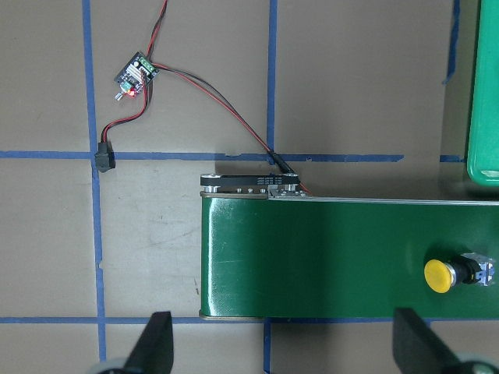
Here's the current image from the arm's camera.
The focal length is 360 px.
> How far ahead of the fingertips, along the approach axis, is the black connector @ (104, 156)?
0.321 meters along the approach axis.
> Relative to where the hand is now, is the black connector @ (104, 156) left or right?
Left, that's it.
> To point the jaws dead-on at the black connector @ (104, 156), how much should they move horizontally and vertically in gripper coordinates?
Go 0.207 meters to the left and 0.064 meters up.
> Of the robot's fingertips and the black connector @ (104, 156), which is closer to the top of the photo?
The black connector @ (104, 156) is closer to the top edge than the robot's fingertips.
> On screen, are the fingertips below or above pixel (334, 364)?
In the shot, the fingertips are above pixel (334, 364).
